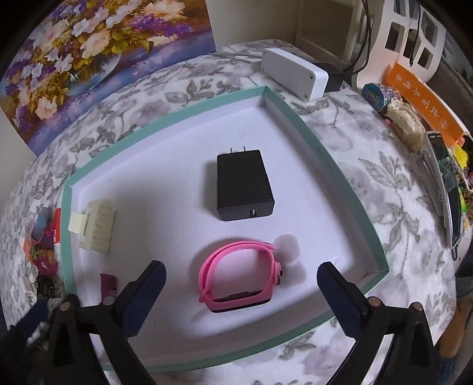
With y growing downward, would a filter keeping objects whose y is smaller than the y of the black charger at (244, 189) keep the pink watch?

no

Where should a robot be, right or left of the tray at (158, 177), to push it away from the side edge of the picture it's nearest?

left

Sweeping upward from the bottom border of the picture, would the pink watch be reached after the black charger?

no

